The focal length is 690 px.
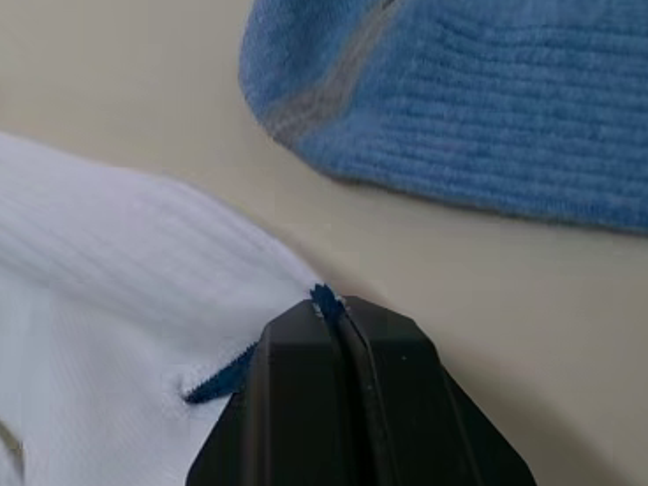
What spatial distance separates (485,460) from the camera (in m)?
0.064

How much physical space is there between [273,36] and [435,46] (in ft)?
0.098

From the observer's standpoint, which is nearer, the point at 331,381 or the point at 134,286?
the point at 331,381

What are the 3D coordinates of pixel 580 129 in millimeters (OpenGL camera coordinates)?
(39, 17, -108)

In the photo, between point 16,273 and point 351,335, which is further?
point 16,273

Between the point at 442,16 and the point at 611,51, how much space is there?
0.091 ft

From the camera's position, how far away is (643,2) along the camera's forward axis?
0.362 feet

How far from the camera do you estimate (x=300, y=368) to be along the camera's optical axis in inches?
2.79

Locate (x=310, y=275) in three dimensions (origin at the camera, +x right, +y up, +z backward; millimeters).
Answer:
(-2, -5, -106)

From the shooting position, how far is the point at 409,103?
119 millimetres

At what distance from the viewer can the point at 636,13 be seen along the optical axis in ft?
0.360

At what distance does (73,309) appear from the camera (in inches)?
4.78

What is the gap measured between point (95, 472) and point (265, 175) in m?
0.062

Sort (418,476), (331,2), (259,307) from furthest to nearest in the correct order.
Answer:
(331,2)
(259,307)
(418,476)

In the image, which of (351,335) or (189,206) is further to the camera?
(189,206)

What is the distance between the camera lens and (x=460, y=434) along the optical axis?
0.066m

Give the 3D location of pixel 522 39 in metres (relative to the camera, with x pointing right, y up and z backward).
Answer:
(0.032, 0.033, -0.114)

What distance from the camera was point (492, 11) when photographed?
0.389 feet

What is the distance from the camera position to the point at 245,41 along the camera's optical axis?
131 mm

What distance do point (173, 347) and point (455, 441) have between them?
6.1cm

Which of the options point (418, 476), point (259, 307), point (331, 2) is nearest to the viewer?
point (418, 476)

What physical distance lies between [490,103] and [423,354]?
5.6 centimetres
